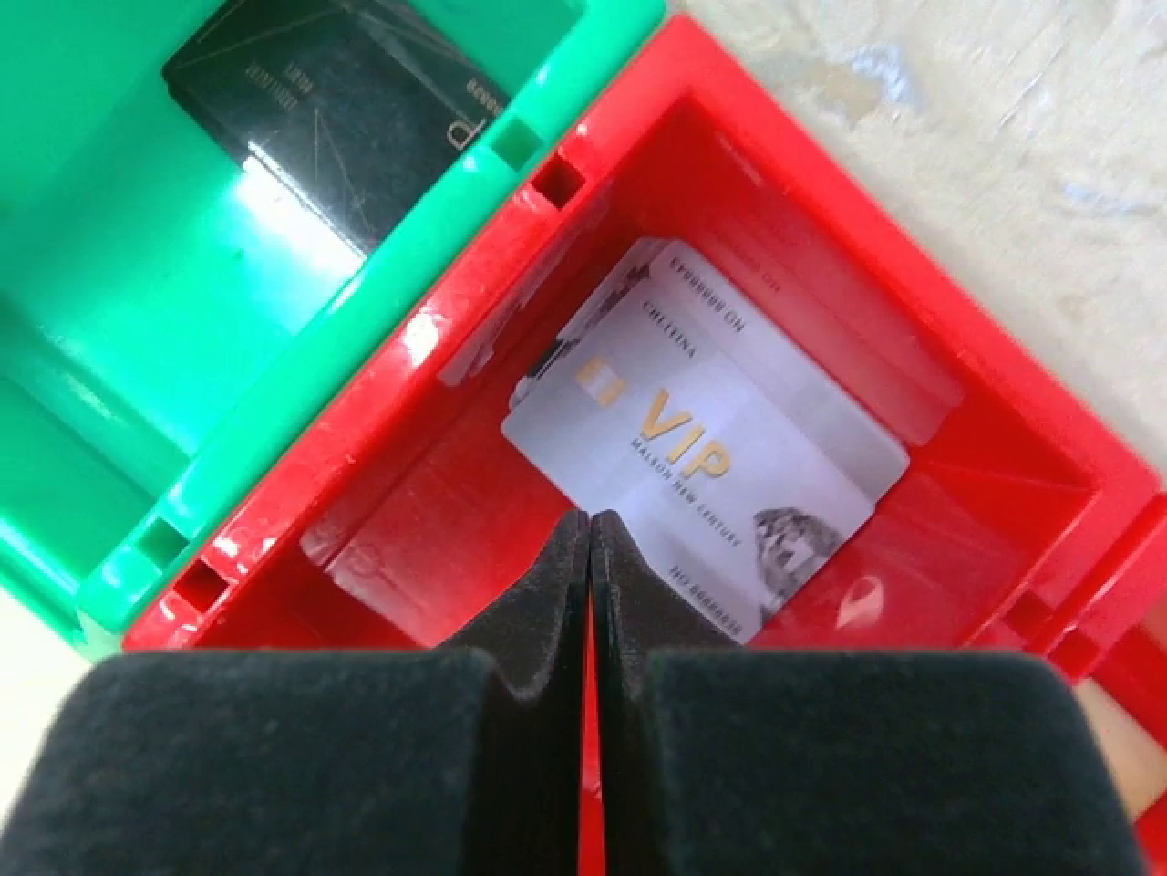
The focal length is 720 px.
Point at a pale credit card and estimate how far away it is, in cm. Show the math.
Location: (675, 411)
Endpoints: (573, 320), (828, 557)
Size in the image = √((828 - 573)² + (557 - 320)²) = 348 px
True size ≈ 9.0 cm
Depth = focal length · true size / size in the image = 720 · 9.0 / 348 = 18.6 cm
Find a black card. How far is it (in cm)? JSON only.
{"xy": [354, 101], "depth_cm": 18.0}
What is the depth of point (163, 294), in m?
0.188
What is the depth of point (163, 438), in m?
0.190
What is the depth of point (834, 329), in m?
0.170
